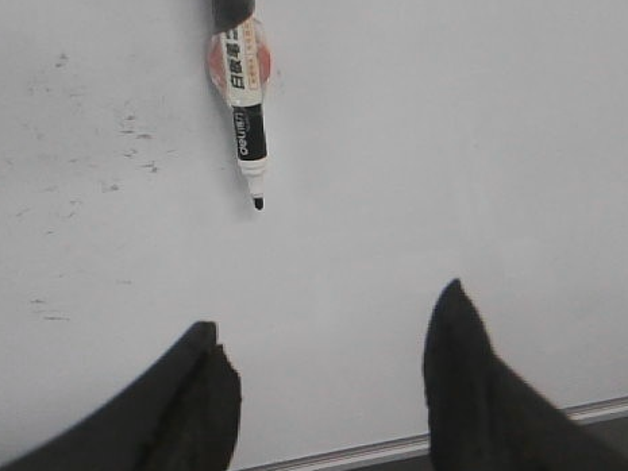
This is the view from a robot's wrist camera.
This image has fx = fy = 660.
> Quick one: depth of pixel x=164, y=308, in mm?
Roughly 386 millimeters.
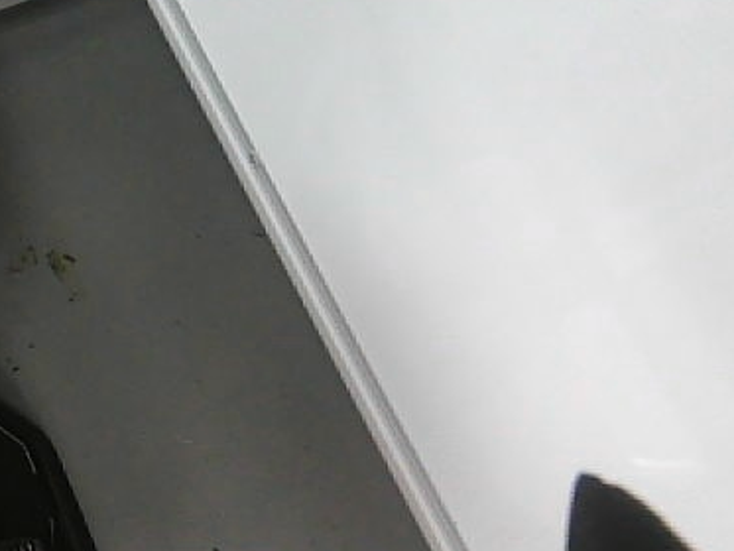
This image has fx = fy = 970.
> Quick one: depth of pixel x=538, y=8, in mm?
Roughly 358 millimeters.
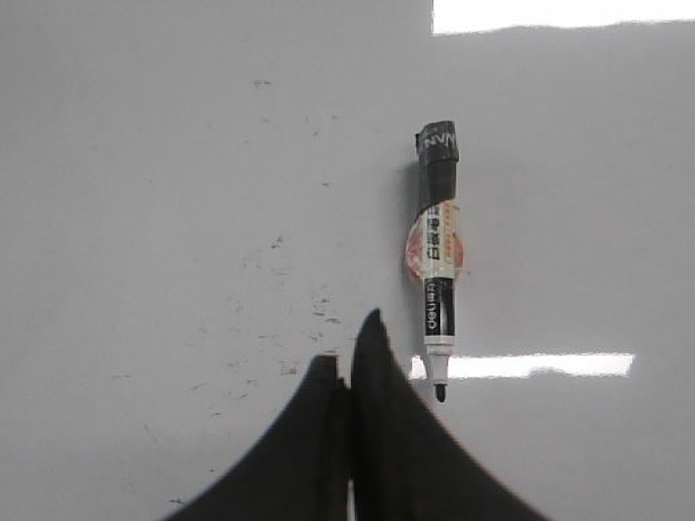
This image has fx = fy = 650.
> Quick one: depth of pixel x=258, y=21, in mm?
Roughly 373 millimeters.
